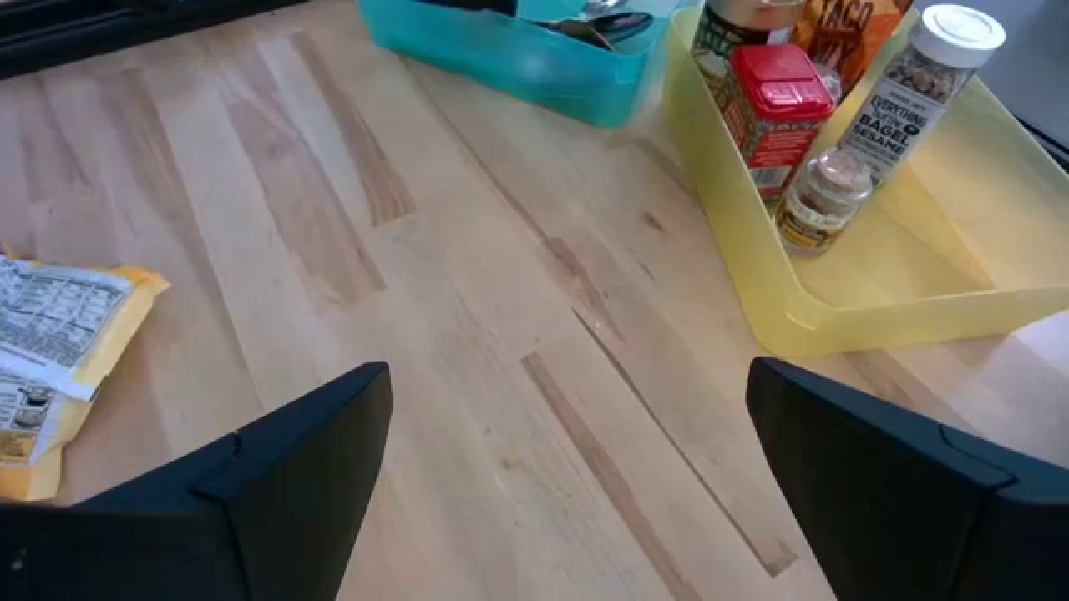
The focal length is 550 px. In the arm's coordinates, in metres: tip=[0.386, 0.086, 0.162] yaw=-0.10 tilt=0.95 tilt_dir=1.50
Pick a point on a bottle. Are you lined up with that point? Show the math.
Bottle: pixel (956, 35)
Spot straight below the gripper: (572, 544)
Error right in the image: about 0.219 m
Error up in the image: about 0.242 m
Image right, in the arm's axes = (cos(yaw), sin(yaw)) = (cos(-0.10), sin(-0.10)) = (0.995, -0.100)
Image up, in the arm's axes = (-sin(yaw), cos(yaw)) = (0.100, 0.995)
Move = error right * image right + error up * image up = 0.219 * (0.995, -0.100) + 0.242 * (0.100, 0.995) = (0.242, 0.219) m
Goal = tip + move = (0.386, 0.086) + (0.242, 0.219) = (0.628, 0.305) m
Length of the move = sqrt(0.242^2 + 0.219^2) = 0.326 m
Lined up (within 0.02 m)? 0.326 >= 0.02, so no
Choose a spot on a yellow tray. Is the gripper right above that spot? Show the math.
Yellow tray: pixel (944, 267)
Spot straight below the gripper: (572, 544)
Error right in the image: about 0.245 m
Error up in the image: about 0.164 m
Image right, in the arm's axes = (cos(yaw), sin(yaw)) = (cos(-0.10), sin(-0.10)) = (0.995, -0.100)
Image up, in the arm's axes = (-sin(yaw), cos(yaw)) = (0.100, 0.995)
Move = error right * image right + error up * image up = 0.245 * (0.995, -0.100) + 0.164 * (0.100, 0.995) = (0.260, 0.139) m
Goal = tip + move = (0.386, 0.086) + (0.260, 0.139) = (0.646, 0.225) m
Length of the move = sqrt(0.260^2 + 0.139^2) = 0.295 m
Lined up (within 0.02 m)? 0.295 >= 0.02, so no
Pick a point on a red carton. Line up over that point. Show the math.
Red carton: pixel (777, 107)
Spot straight below the gripper: (572, 544)
Error right in the image: about 0.121 m
Error up in the image: about 0.214 m
Image right, in the arm's axes = (cos(yaw), sin(yaw)) = (cos(-0.10), sin(-0.10)) = (0.995, -0.100)
Image up, in the arm's axes = (-sin(yaw), cos(yaw)) = (0.100, 0.995)
Move = error right * image right + error up * image up = 0.121 * (0.995, -0.100) + 0.214 * (0.100, 0.995) = (0.142, 0.201) m
Goal = tip + move = (0.386, 0.086) + (0.142, 0.201) = (0.528, 0.287) m
Length of the move = sqrt(0.142^2 + 0.201^2) = 0.246 m
Lined up before the move (within 0.02 m)? 0.246 >= 0.02, so no
